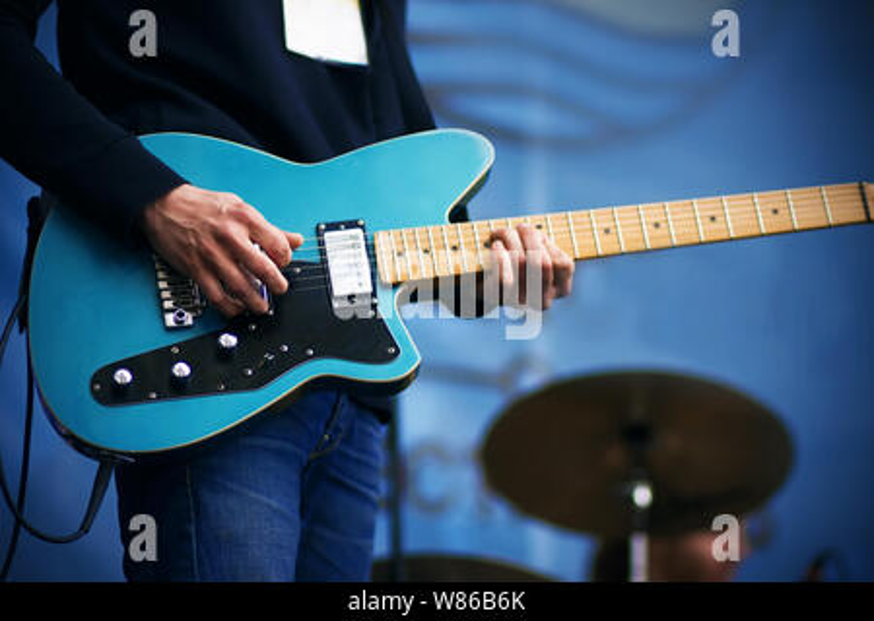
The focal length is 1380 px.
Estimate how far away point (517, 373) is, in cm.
231.1
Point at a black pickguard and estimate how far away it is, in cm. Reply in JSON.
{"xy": [255, 348], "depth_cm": 127.5}
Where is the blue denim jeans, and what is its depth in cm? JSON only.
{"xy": [265, 499], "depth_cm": 123.0}
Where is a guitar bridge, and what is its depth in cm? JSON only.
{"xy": [177, 295], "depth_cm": 128.0}
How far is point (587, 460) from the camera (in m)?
1.989
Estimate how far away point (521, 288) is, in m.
1.389
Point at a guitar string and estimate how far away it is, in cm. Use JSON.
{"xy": [568, 233], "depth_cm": 141.4}
